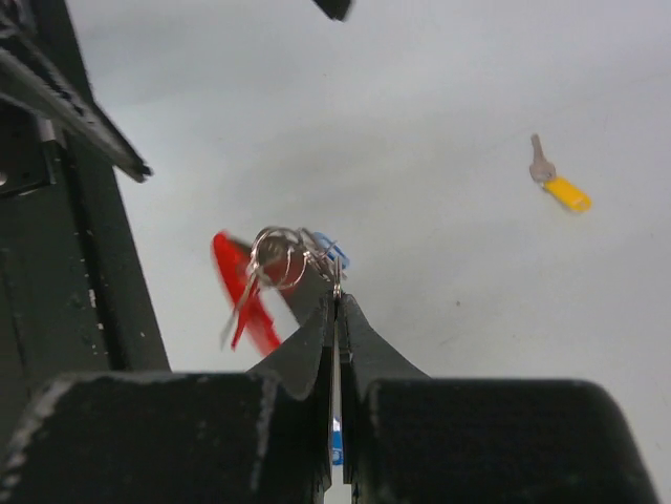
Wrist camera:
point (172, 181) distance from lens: 363 mm
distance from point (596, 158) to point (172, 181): 416 mm
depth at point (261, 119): 386 mm
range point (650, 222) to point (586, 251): 81 mm
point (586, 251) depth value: 389 mm
